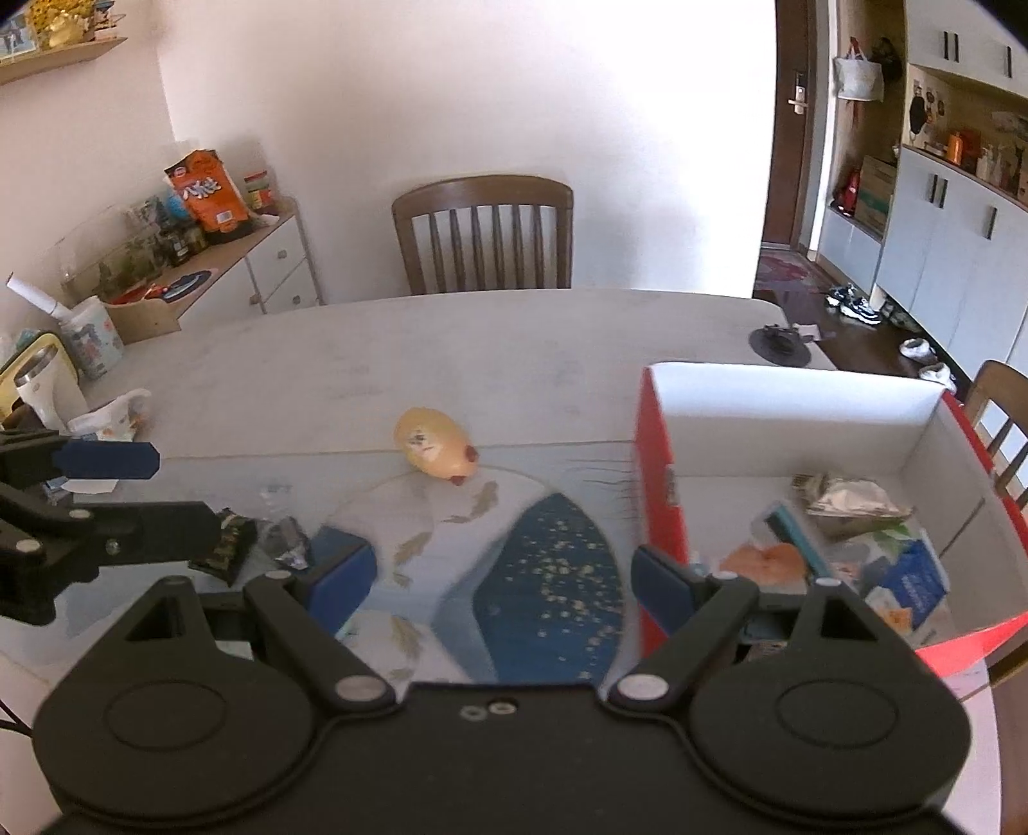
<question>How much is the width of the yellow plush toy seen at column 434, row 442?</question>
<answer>4.6 cm</answer>
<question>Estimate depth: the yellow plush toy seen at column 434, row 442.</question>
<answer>36.7 cm</answer>
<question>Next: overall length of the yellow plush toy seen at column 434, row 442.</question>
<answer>7.5 cm</answer>
